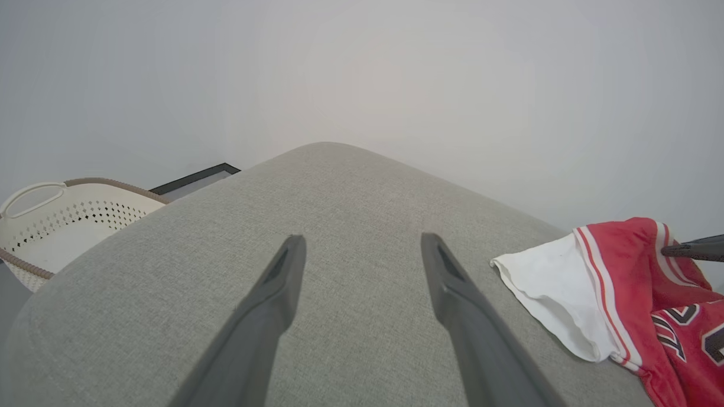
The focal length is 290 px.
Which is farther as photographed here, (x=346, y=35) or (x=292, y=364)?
(x=346, y=35)

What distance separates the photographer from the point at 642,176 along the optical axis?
20.10 inches

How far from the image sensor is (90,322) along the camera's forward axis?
208mm

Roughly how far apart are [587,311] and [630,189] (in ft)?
1.317

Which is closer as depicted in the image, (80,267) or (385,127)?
(80,267)

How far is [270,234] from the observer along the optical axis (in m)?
0.295

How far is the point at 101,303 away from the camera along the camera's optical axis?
0.218 metres

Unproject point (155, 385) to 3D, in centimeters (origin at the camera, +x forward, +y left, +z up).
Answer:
(18.3, 13.0, -11.5)

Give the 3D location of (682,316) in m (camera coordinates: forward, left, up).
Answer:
(0.253, -0.296, -0.105)

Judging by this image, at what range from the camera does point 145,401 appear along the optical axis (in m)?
0.176

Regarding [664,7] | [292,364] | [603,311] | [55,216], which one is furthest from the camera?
[55,216]

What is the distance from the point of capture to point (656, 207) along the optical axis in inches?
20.08

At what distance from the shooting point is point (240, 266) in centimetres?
25.7

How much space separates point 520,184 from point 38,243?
99.0 cm

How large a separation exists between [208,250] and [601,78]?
642 mm

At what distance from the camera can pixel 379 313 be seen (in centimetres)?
24.1

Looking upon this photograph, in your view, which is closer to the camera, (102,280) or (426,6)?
(102,280)

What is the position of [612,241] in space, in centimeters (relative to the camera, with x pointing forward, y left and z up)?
(31.0, -27.3, -4.2)

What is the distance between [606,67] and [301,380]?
630mm

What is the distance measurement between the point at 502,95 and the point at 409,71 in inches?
7.59

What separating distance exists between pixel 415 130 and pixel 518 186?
0.255 m

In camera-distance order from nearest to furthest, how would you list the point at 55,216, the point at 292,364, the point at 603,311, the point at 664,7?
the point at 292,364 < the point at 603,311 < the point at 664,7 < the point at 55,216

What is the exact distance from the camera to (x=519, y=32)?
495mm
